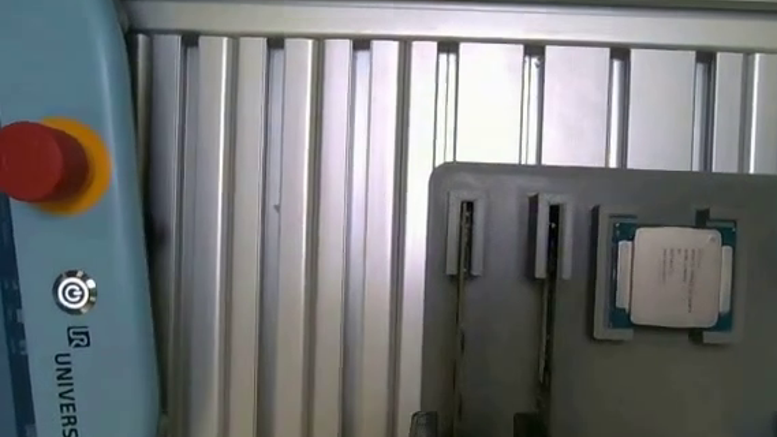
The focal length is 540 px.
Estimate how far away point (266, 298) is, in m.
0.250
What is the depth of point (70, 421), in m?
0.215
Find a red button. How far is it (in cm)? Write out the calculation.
Position in the image: (44, 161)
Opposite edges: (44, 126), (44, 201)
Apparent size = 201 - 126 = 75 px
Real size ≈ 2.6 cm
Depth = focal length * real size / apparent size = 540 * 2.6 / 75 = 18.7 cm
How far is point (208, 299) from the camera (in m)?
0.247
